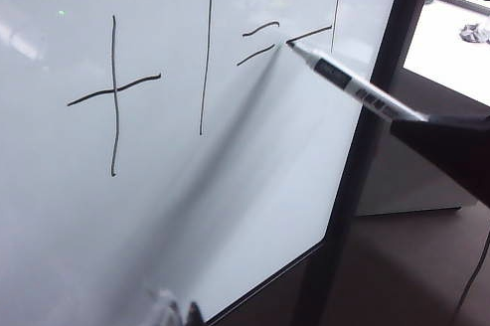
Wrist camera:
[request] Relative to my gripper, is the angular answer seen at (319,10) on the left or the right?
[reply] Should be right.
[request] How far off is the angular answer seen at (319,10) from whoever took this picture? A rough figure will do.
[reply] Estimated at 0.38 m.
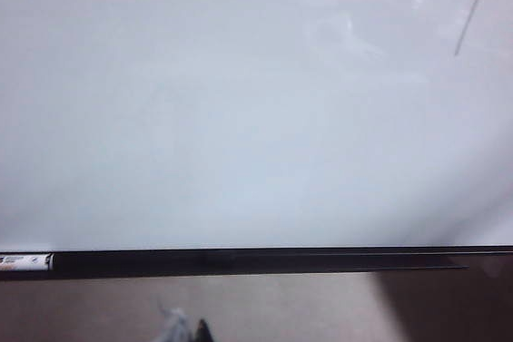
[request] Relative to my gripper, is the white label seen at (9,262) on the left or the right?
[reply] Should be left.
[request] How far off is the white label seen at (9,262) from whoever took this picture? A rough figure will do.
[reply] Estimated at 0.41 m.
